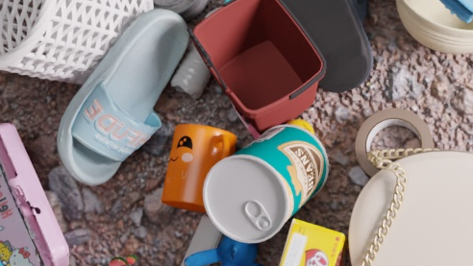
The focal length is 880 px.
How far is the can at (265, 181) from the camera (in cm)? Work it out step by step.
Opposite edges: (211, 221), (324, 148)
Physical size across the line of sight ≈ 15.5 cm
Size in the image = √((324 − 211)² + (221 − 148)²) = 135 px
Distance from the camera = focal length × physical size / size in the image = 880 × 15.5 / 135 = 101.0 cm
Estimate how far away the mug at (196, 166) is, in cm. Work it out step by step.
Opposite edges: (207, 125), (191, 210)
Physical size across the line of sight ≈ 10.5 cm
Size in the image = √((207 − 191)² + (210 − 125)²) = 86 px
Distance from the camera = focal length × physical size / size in the image = 880 × 10.5 / 86 = 107.4 cm
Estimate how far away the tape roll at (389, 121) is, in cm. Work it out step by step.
Opposite edges: (356, 157), (427, 124)
Physical size across the line of sight ≈ 9.5 cm
Size in the image = √((427 − 356)² + (157 − 124)²) = 78 px
Distance from the camera = focal length × physical size / size in the image = 880 × 9.5 / 78 = 107.2 cm
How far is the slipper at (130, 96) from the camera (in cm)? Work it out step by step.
Opposite edges: (186, 24), (70, 174)
Physical size across the line of sight ≈ 23.6 cm
Size in the image = √((186 − 70)² + (174 − 24)²) = 190 px
Distance from the camera = focal length × physical size / size in the image = 880 × 23.6 / 190 = 109.3 cm
